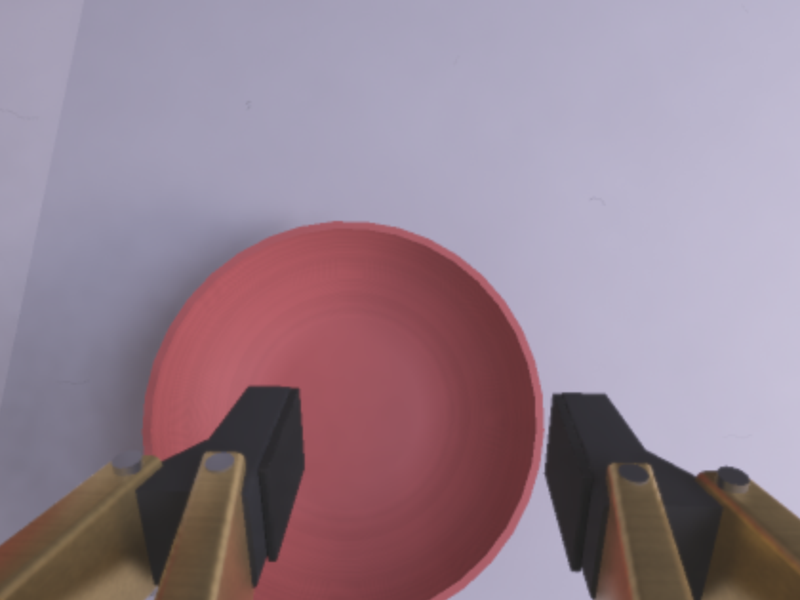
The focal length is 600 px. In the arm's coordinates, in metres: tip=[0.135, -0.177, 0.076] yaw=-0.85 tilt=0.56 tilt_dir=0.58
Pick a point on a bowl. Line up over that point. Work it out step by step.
Bowl: pixel (374, 414)
Spot straight below the gripper: (398, 413)
Gap right in the image: about -0.010 m
Gap up in the image: about -0.001 m
Image right, in the arm's axes = (cos(yaw), sin(yaw)) = (cos(-0.85), sin(-0.85)) = (0.660, -0.751)
Image up, in the arm's axes = (-sin(yaw), cos(yaw)) = (0.751, 0.660)
Move = gap right * image right + gap up * image up = -0.010 * (0.660, -0.751) + (-0.001) * (0.751, 0.660) = (-0.007, 0.007) m
New position = tip + move = (0.135, -0.177) + (-0.007, 0.007) = (0.128, -0.170) m
Distance to move = sqrt((-0.007)^2 + 0.007^2) = 0.010 m
Lined up before the move (within 0.02 m)? 0.010 < 0.02, so yes
